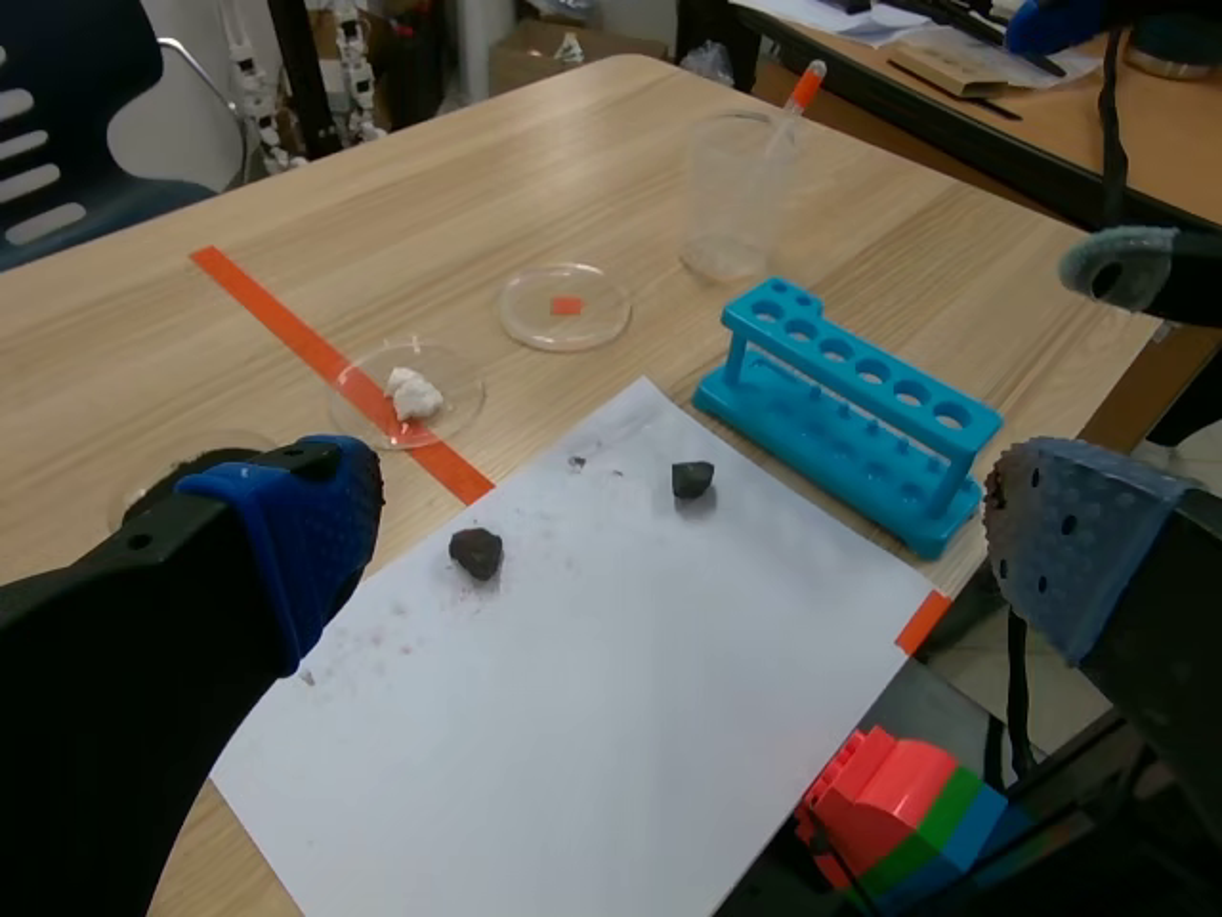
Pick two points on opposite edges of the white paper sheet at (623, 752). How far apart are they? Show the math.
Actual size ≈ 21.1 cm
Endpoints: (383, 570), (757, 854)
Apparent size = √((757 − 383)² + (854 − 570)²) = 470 px
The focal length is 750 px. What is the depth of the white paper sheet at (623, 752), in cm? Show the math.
Depth = focal length × actual size / apparent size = 750 × 21.1 / 470 = 33.7 cm
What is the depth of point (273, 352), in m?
0.474
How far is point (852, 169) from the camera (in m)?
0.682
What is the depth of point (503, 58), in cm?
236.8
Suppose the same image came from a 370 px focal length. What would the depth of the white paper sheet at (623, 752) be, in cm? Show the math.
Depth = focal length × actual size / apparent size = 370 × 21.1 / 470 = 16.6 cm
